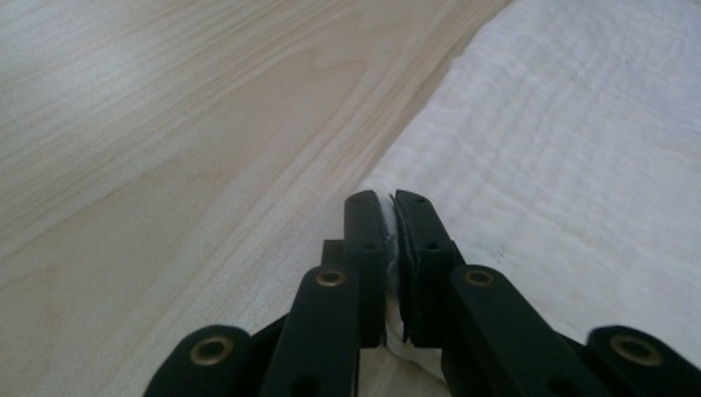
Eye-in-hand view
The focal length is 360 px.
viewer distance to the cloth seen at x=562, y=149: 6 inches
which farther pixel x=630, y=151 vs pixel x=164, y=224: pixel x=630, y=151
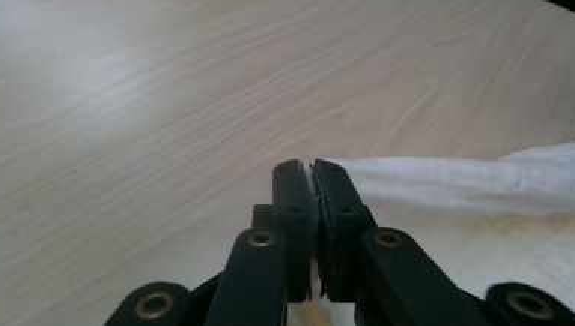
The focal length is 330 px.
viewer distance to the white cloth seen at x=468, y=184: 7 inches
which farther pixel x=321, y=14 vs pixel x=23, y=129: pixel x=321, y=14
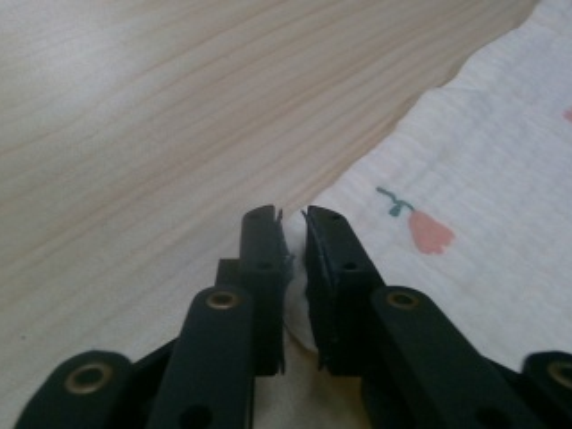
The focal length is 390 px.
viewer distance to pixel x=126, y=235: 4 inches
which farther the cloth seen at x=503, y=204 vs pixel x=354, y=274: the cloth seen at x=503, y=204
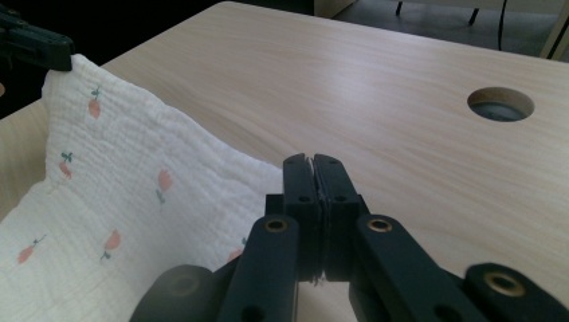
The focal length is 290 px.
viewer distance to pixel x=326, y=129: 11 inches
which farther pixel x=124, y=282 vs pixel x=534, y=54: pixel x=534, y=54
